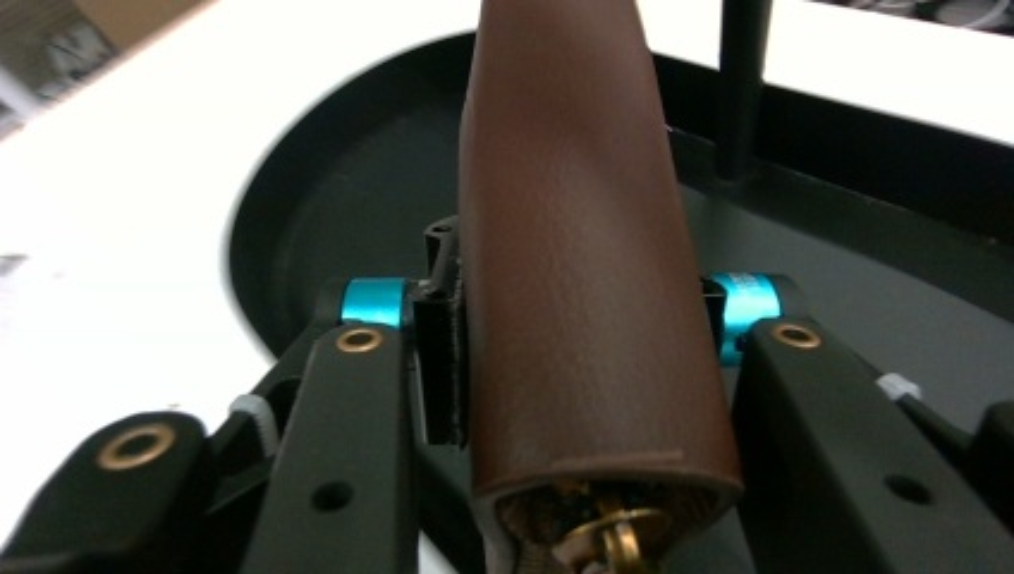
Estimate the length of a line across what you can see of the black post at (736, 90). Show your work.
Physical span ~ 1.0 cm
Edges: (720, 89), (758, 93)
Span in pixels = sqrt((758 - 720)**2 + (93 - 89)**2) = 38 px
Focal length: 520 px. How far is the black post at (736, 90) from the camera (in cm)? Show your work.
Depth = focal length * physical span / span in pixels = 520 * 1.0 / 38 = 13.7 cm
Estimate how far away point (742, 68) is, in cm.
13.7
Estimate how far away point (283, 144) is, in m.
0.210
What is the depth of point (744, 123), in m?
0.151
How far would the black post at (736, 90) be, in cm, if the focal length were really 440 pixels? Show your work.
Depth = focal length * physical span / span in pixels = 440 * 1.0 / 38 = 11.6 cm
